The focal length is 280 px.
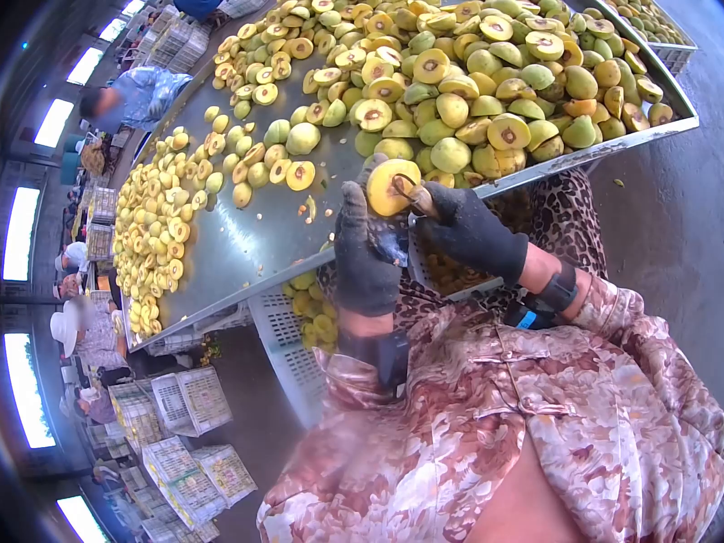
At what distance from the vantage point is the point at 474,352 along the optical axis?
24.5cm

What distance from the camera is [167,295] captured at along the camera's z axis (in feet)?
2.768

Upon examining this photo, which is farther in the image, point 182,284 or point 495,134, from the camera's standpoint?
point 182,284

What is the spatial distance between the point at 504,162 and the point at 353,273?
285mm

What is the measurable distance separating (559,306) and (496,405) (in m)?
0.151

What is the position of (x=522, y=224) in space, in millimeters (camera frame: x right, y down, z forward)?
(394, -117, 600)

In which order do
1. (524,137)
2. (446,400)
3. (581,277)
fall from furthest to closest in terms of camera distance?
(524,137), (581,277), (446,400)

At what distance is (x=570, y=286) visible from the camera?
225 mm

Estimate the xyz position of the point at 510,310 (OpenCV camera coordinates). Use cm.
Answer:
(17.1, 4.6, 28.7)

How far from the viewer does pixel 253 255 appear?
0.641 m

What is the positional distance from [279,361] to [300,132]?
62.8 centimetres

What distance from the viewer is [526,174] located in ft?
1.128

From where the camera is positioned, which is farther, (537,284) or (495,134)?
(495,134)

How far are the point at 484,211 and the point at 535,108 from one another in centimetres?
23.5

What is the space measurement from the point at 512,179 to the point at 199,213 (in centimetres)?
82.8

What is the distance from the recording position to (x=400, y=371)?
299 millimetres

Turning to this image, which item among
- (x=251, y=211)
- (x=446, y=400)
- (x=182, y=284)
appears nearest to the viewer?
(x=446, y=400)

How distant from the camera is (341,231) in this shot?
0.291 metres

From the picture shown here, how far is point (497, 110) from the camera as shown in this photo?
0.338 m

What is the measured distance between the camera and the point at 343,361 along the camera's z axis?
322mm

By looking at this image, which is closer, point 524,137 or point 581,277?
point 581,277

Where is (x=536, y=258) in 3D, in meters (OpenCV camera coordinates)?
(0.173, -0.013, 0.238)

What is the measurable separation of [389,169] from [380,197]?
33 mm
